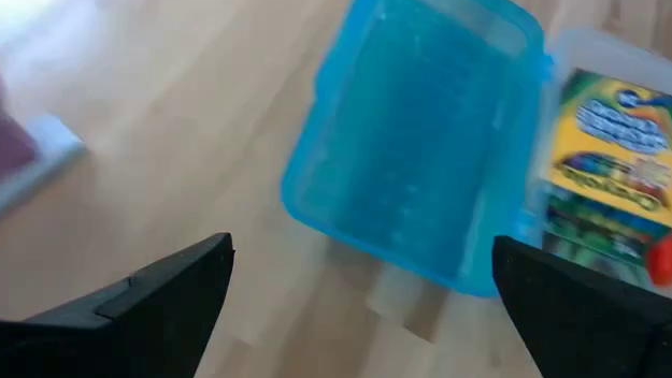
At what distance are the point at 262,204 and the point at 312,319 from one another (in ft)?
0.249

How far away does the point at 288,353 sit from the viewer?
7.66 inches

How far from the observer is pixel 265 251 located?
211 mm

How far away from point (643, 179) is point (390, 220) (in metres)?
0.151

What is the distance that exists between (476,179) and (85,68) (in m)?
0.277

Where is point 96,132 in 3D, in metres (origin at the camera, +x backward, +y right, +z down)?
(-0.218, -0.151, -0.036)

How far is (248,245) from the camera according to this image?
0.210m

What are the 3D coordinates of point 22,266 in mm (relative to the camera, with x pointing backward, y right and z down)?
(-190, -173, 43)

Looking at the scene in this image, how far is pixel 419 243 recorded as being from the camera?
0.730ft

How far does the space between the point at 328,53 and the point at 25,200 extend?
212 millimetres

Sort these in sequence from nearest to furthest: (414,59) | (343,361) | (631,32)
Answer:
(343,361) → (414,59) → (631,32)

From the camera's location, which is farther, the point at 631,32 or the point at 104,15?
the point at 631,32

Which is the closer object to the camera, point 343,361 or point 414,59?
point 343,361

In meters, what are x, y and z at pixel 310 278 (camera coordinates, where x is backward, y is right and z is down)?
(-0.209, -0.015, 0.054)

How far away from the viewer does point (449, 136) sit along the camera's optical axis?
250 millimetres

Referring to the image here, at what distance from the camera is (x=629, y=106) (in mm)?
223

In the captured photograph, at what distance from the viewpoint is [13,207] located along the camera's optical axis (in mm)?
191

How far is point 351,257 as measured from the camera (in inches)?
8.52

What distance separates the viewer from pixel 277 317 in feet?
0.655

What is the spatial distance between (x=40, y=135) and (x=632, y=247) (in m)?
0.352

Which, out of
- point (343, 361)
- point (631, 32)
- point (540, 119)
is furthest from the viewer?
point (631, 32)

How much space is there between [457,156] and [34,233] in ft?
0.868
